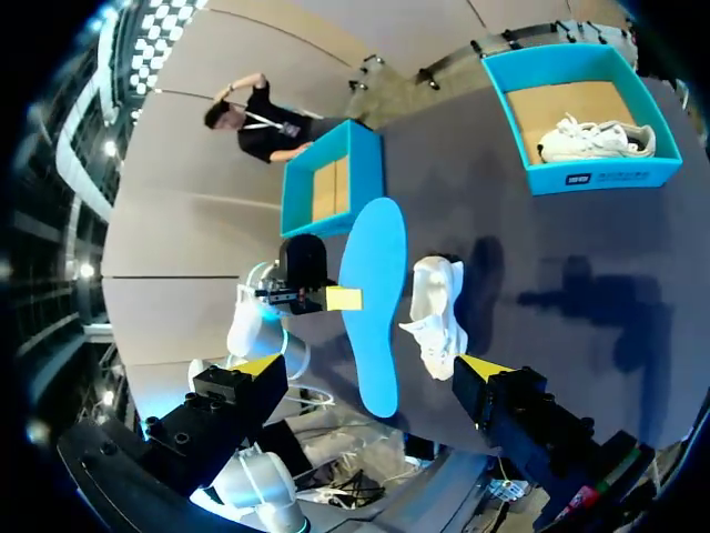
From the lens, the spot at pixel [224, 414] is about 5.7 centimetres away.
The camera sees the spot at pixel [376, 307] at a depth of 23.4 centimetres.
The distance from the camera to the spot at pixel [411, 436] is 104.3 centimetres.
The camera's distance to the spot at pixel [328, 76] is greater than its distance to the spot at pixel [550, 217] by 127.2 centimetres.
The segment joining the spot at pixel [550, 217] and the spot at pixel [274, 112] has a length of 171.2 centimetres.
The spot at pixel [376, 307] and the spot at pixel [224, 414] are 18.6 centimetres apart.
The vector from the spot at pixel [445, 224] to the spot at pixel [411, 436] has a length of 113.4 centimetres.
